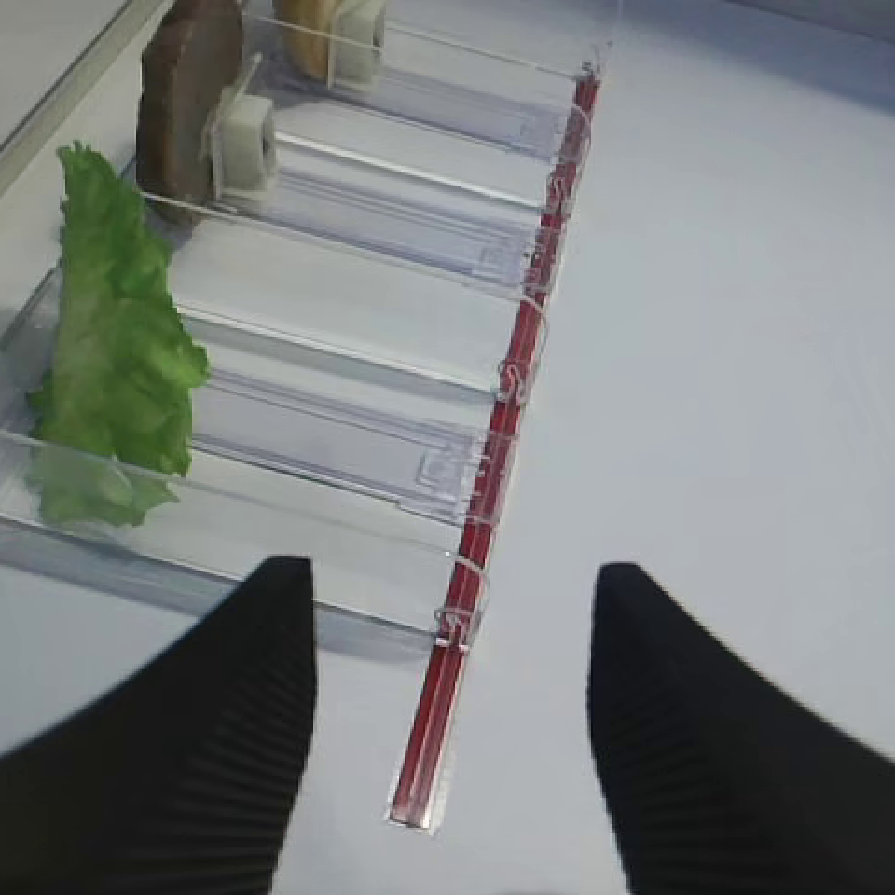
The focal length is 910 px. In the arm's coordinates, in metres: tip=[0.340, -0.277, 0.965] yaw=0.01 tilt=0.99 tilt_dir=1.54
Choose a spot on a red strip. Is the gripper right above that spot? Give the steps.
Red strip: at (446, 666)
Spot straight below the gripper: (412, 845)
Offset right in the picture: about 0.009 m
Offset up in the picture: about 0.052 m
Picture right, in the arm's axes = (cos(yaw), sin(yaw)) = (cos(0.01), sin(0.01)) = (1.000, 0.010)
Picture up, in the arm's axes = (-sin(yaw), cos(yaw)) = (-0.010, 1.000)
Move = offset right * picture right + offset up * picture up = 0.009 * (1.000, 0.010) + 0.052 * (-0.010, 1.000) = (0.008, 0.052) m
Goal = tip + move = (0.340, -0.277) + (0.008, 0.052) = (0.348, -0.225) m
Length of the move = sqrt(0.008^2 + 0.052^2) = 0.053 m
Lined up (within 0.02 m)? 0.053 >= 0.02, so no
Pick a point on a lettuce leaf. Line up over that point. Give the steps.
Lettuce leaf: at (114, 396)
Spot straight below the gripper: (412, 845)
Offset right in the picture: about -0.094 m
Offset up in the picture: about 0.110 m
Picture right, in the arm's axes = (cos(yaw), sin(yaw)) = (cos(0.01), sin(0.01)) = (1.000, 0.010)
Picture up, in the arm's axes = (-sin(yaw), cos(yaw)) = (-0.010, 1.000)
Move = offset right * picture right + offset up * picture up = -0.094 * (1.000, 0.010) + 0.110 * (-0.010, 1.000) = (-0.095, 0.109) m
Goal = tip + move = (0.340, -0.277) + (-0.095, 0.109) = (0.245, -0.168) m
Length of the move = sqrt((-0.095)^2 + 0.109^2) = 0.145 m
Lined up already (within 0.02 m)? 0.145 >= 0.02, so no
